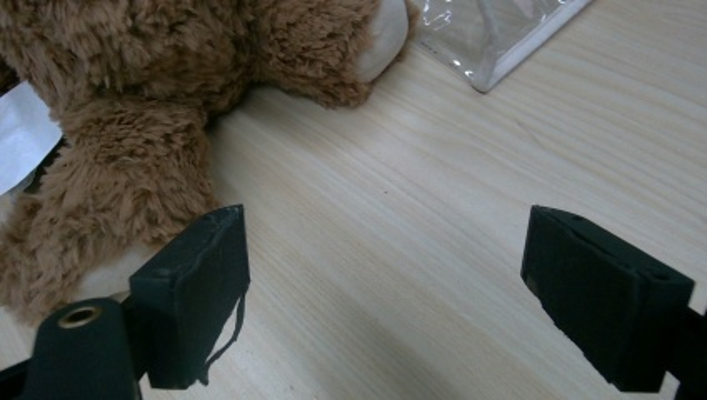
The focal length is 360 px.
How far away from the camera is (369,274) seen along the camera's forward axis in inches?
6.86

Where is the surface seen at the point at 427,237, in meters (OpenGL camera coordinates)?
(0.037, -0.019, -0.180)

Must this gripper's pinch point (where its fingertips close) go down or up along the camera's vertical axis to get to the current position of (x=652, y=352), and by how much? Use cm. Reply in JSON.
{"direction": "down", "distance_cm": 2.1}

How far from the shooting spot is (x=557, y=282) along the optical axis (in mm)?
84

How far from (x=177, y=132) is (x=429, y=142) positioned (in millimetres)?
131

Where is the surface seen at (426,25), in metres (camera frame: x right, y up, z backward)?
(0.050, 0.119, -0.247)

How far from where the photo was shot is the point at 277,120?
0.222 metres

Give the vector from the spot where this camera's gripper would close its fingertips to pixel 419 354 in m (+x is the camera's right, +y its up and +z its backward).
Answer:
(0.020, -0.061, -0.044)

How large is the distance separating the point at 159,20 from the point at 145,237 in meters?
0.096

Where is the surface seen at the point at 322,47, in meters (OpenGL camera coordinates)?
(-0.016, 0.082, -0.195)

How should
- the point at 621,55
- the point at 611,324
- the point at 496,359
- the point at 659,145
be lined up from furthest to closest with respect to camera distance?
the point at 621,55 > the point at 659,145 > the point at 496,359 > the point at 611,324

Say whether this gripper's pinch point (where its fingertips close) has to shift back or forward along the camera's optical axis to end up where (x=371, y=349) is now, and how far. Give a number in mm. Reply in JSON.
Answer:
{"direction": "forward", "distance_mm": 47}

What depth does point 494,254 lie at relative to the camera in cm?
17.3

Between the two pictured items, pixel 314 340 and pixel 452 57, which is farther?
pixel 452 57

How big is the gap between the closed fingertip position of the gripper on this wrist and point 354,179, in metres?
0.088

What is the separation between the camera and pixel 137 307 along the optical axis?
0.206 ft

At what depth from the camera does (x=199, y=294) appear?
0.070 metres

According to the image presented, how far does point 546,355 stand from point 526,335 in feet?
0.034

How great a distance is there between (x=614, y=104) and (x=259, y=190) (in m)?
0.207

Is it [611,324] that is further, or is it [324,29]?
[324,29]

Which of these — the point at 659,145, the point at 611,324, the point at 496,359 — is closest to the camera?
the point at 611,324

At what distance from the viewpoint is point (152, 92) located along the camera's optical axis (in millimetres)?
180

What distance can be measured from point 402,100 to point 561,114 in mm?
90

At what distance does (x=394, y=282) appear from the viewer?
0.171 m

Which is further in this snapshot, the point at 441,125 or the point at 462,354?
the point at 441,125

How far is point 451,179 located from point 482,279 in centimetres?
5.4

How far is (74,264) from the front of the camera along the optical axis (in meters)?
0.149
